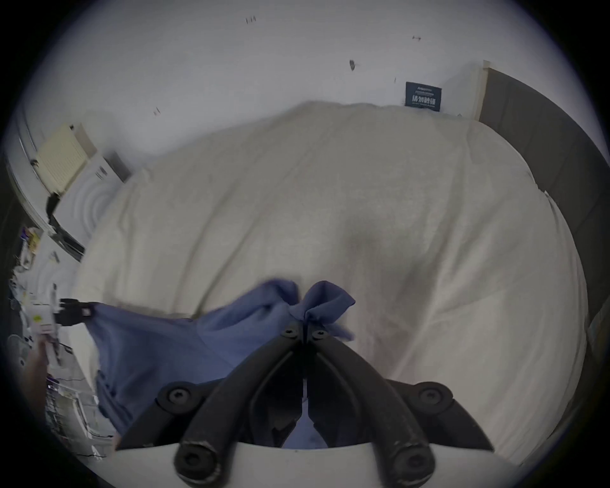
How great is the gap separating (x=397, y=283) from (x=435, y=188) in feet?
0.63

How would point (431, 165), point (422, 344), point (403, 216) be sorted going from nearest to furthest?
1. point (422, 344)
2. point (403, 216)
3. point (431, 165)

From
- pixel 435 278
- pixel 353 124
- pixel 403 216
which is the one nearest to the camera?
pixel 435 278

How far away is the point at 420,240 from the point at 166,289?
1.346 ft

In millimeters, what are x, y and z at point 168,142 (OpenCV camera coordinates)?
(-797, -593, 742)

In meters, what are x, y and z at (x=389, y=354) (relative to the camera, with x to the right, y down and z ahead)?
(0.089, 0.116, 0.155)

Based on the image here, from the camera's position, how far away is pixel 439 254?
0.628 feet

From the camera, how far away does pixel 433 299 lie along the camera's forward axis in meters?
0.17

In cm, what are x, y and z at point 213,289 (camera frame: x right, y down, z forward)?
(-13.3, 6.6, 23.6)

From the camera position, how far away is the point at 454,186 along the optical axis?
24.0 cm

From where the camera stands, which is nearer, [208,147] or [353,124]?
[353,124]

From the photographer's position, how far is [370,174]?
29.4cm

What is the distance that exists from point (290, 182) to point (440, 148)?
1.218ft

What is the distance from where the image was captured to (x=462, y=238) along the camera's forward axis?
0.19 metres

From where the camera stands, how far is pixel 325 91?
558mm

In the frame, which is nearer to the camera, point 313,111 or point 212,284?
point 212,284

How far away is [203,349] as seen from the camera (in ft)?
0.61

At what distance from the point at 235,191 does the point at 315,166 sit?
0.549 feet

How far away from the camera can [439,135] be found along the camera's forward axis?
13.72 inches

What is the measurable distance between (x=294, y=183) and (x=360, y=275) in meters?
0.20

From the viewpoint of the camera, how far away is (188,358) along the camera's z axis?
0.593 feet

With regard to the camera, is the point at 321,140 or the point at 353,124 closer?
the point at 321,140

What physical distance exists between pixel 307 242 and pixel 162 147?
116.4cm
